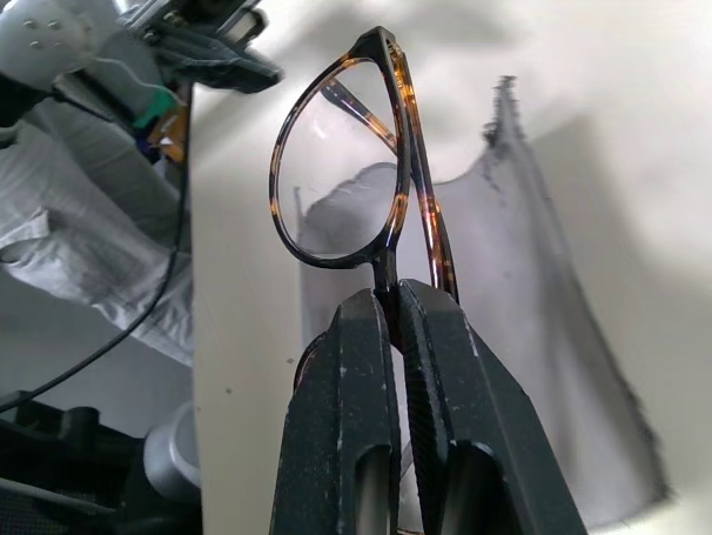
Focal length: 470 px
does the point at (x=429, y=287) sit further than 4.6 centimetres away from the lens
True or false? true
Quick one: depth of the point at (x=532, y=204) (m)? 0.194
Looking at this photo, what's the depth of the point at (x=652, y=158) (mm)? 177
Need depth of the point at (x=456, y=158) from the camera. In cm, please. 22.5
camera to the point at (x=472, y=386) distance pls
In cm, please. 6.5
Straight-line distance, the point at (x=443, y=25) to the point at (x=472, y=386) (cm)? 27.8
